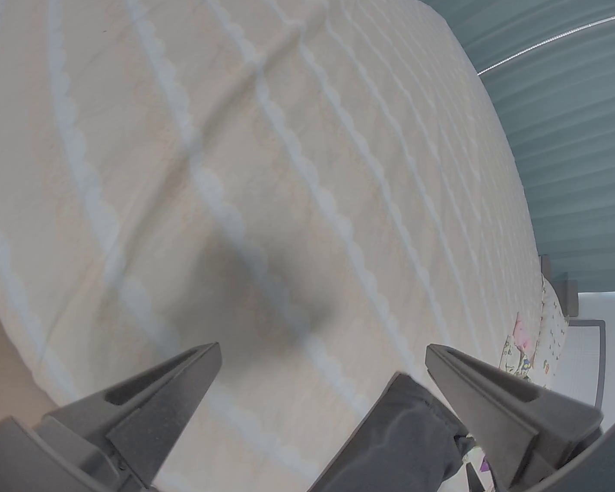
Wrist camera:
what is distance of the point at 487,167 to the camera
About 445 mm
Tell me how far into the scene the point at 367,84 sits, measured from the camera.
About 230 mm
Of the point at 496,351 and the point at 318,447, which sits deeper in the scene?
The point at 496,351
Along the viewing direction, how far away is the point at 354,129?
About 210 mm
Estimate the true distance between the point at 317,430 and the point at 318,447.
About 20 mm
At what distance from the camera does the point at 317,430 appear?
About 159 mm
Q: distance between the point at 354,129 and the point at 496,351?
About 566 mm
